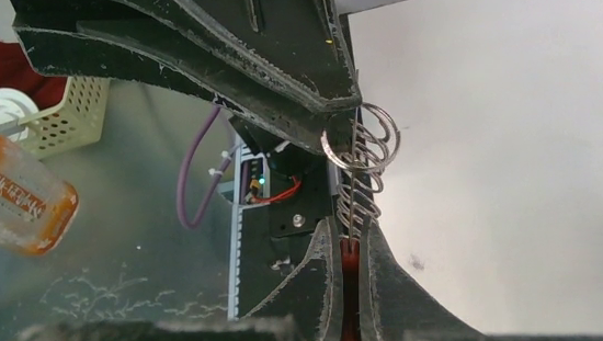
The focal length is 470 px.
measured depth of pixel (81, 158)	700 millimeters
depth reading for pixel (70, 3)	166 millimeters
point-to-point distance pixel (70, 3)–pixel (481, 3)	591 millimeters
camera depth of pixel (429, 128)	546 millimeters
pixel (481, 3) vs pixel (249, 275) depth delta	119 millimeters
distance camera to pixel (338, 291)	91 millimeters
